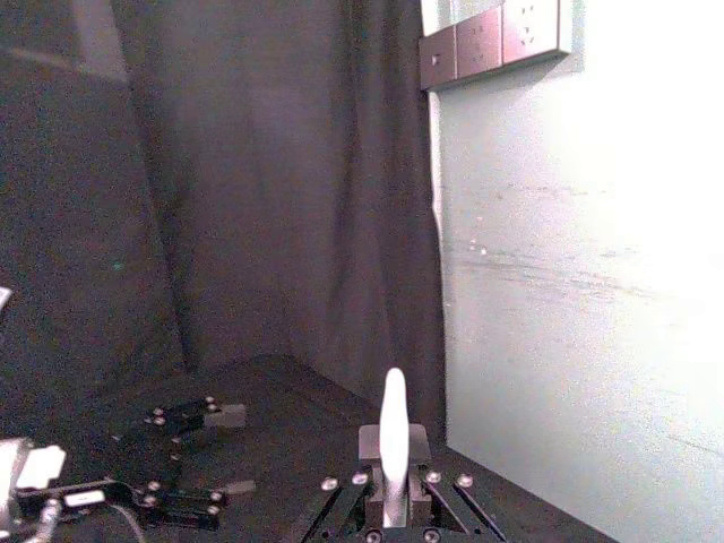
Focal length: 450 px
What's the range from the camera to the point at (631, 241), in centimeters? I'd say 60.9 cm.
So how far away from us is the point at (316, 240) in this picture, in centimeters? It's roughly 84.5 cm from the lens.
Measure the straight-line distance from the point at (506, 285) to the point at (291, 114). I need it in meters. About 0.482 m.
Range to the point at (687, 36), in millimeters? About 525 mm from the camera.
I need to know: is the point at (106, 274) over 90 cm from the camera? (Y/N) N
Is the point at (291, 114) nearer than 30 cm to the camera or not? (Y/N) N
